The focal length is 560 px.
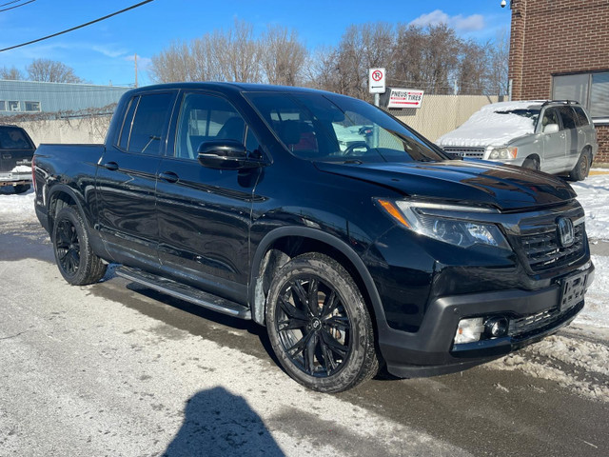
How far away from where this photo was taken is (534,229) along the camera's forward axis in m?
3.19

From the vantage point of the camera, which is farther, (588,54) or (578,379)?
(588,54)

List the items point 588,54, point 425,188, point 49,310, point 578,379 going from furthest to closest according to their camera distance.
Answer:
point 588,54 > point 49,310 > point 578,379 > point 425,188

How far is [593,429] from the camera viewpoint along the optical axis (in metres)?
3.14

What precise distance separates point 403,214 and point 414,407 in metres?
1.24

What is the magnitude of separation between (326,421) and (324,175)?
147cm

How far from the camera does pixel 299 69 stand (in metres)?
34.8

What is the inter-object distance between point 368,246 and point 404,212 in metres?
0.27

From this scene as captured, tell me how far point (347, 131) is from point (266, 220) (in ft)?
3.65

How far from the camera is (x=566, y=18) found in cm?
1581

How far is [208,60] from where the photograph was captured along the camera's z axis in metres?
36.1

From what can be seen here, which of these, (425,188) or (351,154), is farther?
(351,154)

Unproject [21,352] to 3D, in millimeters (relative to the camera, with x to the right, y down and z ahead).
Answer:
(-2198, 964, 4371)

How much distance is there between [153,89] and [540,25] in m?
14.6

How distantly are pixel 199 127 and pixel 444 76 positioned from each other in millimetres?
36304

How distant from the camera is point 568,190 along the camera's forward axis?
3.77 metres

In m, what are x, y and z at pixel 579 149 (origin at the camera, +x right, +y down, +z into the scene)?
(6.09, -1.76, 12.45)

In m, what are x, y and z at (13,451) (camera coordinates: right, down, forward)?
(-1.55, 1.19, 3.01)

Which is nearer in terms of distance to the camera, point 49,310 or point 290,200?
point 290,200

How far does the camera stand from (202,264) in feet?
14.0

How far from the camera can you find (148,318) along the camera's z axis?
515 cm

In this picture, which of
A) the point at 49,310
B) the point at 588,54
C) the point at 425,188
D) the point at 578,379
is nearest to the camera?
the point at 425,188

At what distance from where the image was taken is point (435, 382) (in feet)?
12.5
